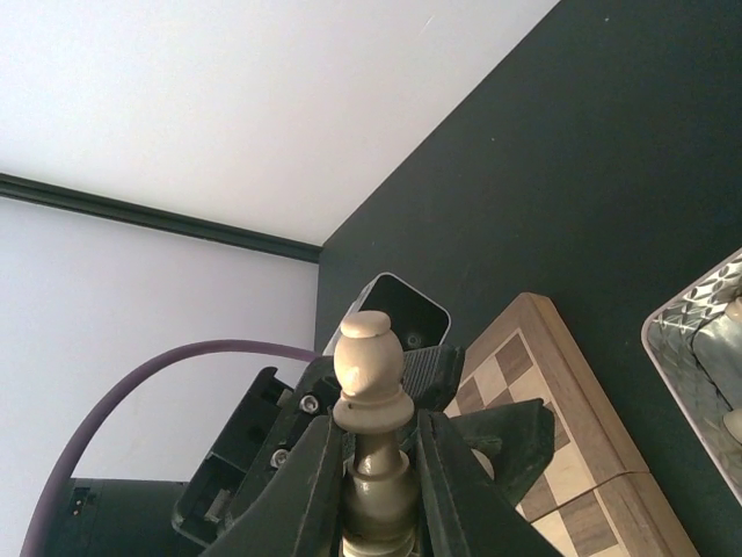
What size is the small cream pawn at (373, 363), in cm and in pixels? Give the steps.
Real size: about 2.1 cm
Edges: (373, 311), (373, 433)
Size in the image = 433 - 311 = 122 px
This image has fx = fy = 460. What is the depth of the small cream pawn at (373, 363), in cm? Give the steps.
Depth = focal length * real size / size in the image = 460 * 2.1 / 122 = 7.9 cm
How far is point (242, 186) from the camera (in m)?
0.759
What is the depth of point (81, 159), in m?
0.702
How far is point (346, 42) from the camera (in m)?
0.494
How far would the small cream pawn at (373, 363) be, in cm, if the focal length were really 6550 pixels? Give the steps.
Depth = focal length * real size / size in the image = 6550 * 2.1 / 122 = 112.7 cm
